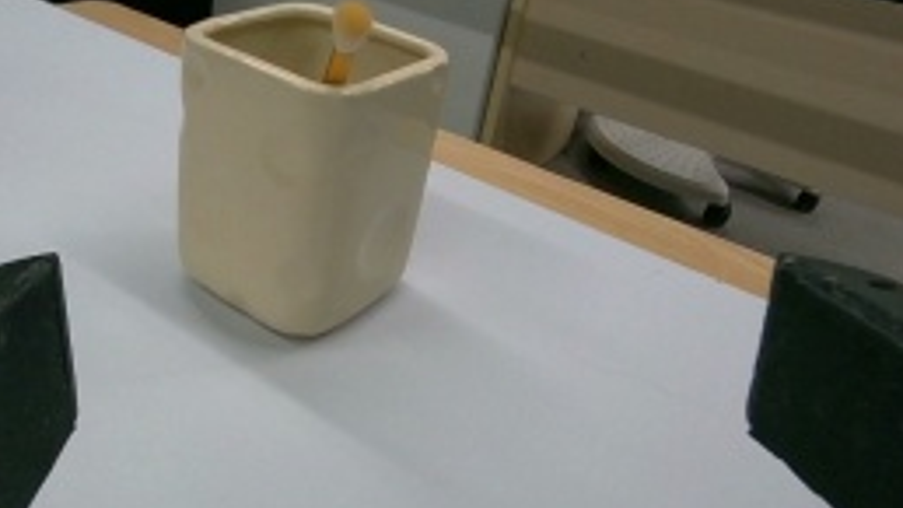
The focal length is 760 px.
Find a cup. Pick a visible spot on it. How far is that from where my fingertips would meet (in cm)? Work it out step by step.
Where the fingertips would meet: at (405, 282), depth ≈ 11.2 cm
Cup: at (306, 169), depth ≈ 25.3 cm
Ahead = object depth - fingertip depth = 25.3 - 11.2 = 14.1 cm
Right of the fingertips ≈ -2.2 cm
Down from the fingertips ≈ -2.9 cm
Total distance = sqrt(ahead^2 + right^2 + down^2) = sqrt(14.1^2 + (-2.2)^2 + (-2.9)^2) = 14.6 cm
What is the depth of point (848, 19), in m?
1.147
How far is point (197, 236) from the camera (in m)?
0.301
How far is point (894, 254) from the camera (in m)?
1.813
